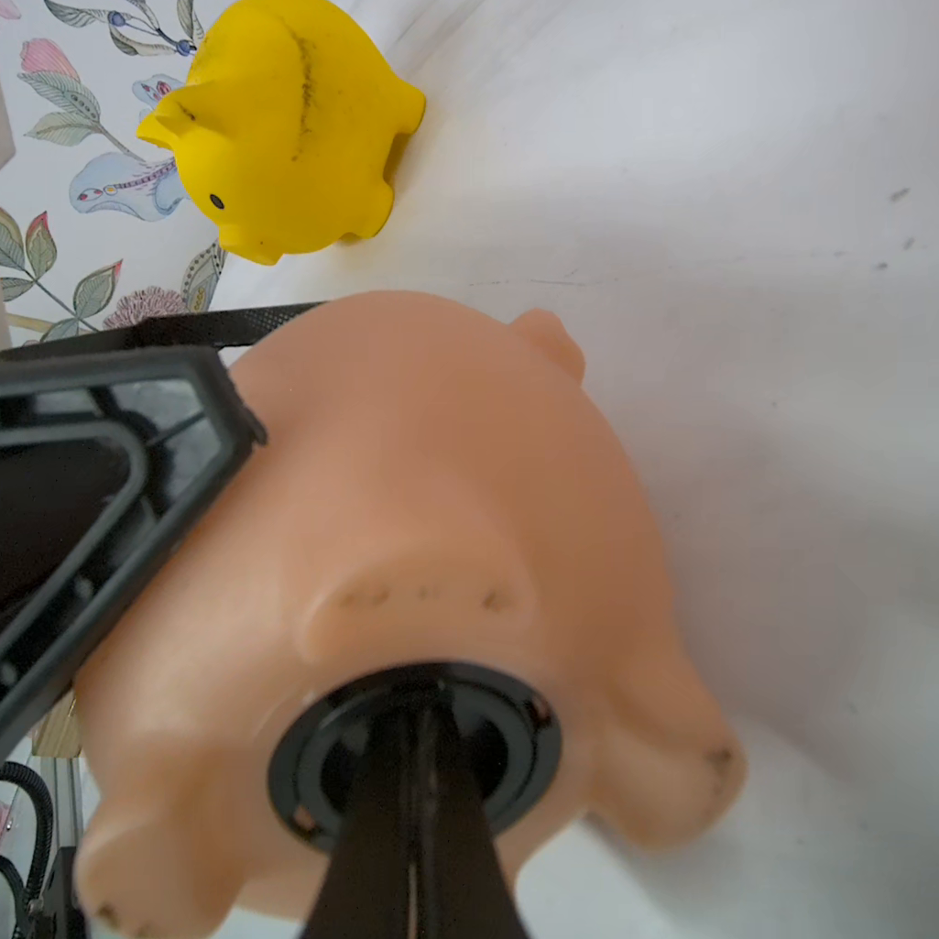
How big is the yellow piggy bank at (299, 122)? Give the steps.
Actual span ~ 10.3 cm
Edge pixels: (204, 212), (378, 49)
Span in the image = sqrt((378 - 204)**2 + (212 - 49)**2) = 238 px
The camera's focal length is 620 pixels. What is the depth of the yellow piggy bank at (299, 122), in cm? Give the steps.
Distance = focal length * actual span / span in the image = 620 * 10.3 / 238 = 26.8 cm
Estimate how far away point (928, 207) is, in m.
0.11
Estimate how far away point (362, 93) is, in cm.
27.3
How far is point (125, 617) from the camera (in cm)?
8.5
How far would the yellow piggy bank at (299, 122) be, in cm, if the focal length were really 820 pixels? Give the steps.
Distance = focal length * actual span / span in the image = 820 * 10.3 / 238 = 35.5 cm
